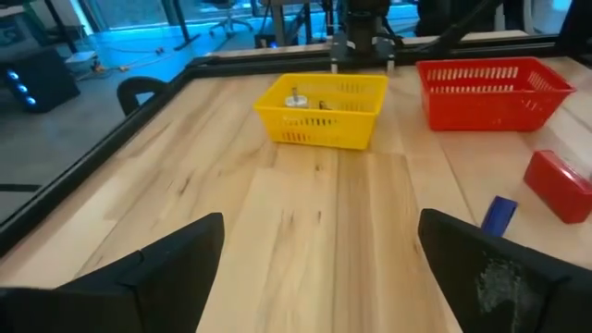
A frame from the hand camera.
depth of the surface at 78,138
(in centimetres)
232.2
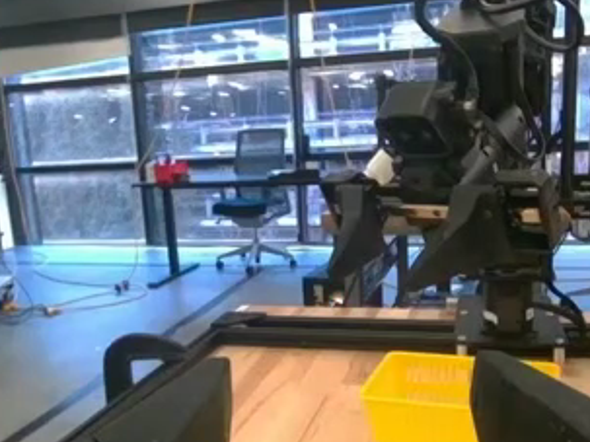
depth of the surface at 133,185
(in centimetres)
486.5
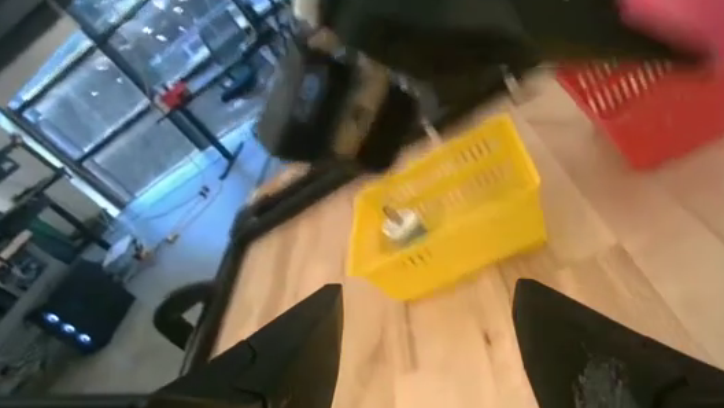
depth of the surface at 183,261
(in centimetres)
339.4
